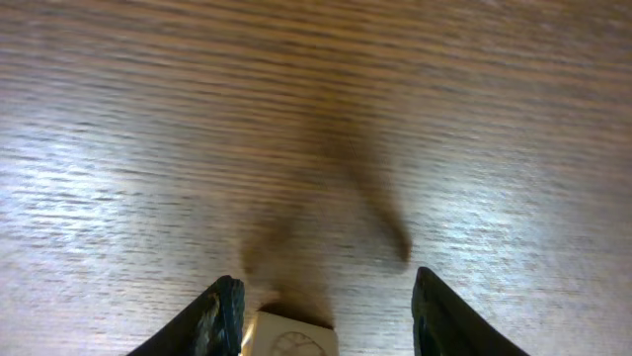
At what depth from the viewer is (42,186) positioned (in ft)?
0.286

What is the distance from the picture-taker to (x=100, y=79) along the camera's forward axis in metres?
0.075

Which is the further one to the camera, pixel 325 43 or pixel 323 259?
pixel 323 259

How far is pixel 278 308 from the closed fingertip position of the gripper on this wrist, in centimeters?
2.2

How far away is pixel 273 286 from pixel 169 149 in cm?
5.4

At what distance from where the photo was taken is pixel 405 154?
8.5 centimetres

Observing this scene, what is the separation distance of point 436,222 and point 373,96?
0.043 metres

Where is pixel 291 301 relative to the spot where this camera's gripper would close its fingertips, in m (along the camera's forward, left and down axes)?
(0.013, 0.007, 0.008)

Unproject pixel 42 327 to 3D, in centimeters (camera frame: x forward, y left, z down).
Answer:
(11.3, 9.7, 5.3)

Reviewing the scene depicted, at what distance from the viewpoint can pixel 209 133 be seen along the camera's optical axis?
0.082 meters

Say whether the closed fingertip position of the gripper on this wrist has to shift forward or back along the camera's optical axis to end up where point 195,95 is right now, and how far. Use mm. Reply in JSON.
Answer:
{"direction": "back", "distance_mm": 18}

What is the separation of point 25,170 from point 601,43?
14.7 centimetres

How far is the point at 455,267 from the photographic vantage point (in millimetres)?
103

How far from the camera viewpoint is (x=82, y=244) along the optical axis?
0.317ft

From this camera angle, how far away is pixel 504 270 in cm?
10.4

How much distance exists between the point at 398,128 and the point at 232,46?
4.4 cm

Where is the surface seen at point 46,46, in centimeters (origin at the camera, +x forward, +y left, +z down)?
(7.2, 6.1, -3.0)

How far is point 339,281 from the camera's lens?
4.12 inches

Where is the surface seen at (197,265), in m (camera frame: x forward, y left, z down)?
(0.101, 0.038, 0.027)

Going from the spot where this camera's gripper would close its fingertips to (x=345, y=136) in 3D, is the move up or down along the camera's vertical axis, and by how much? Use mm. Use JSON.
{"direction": "up", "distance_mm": 44}

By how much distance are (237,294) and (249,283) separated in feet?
0.077

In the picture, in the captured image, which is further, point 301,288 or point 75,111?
point 301,288

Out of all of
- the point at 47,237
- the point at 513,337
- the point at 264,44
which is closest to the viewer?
the point at 264,44

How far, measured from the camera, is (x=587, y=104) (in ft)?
0.260

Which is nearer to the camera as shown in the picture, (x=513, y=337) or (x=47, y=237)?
(x=47, y=237)

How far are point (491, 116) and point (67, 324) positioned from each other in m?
0.152

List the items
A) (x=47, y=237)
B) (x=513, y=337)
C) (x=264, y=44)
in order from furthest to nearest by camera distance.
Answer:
(x=513, y=337) > (x=47, y=237) > (x=264, y=44)
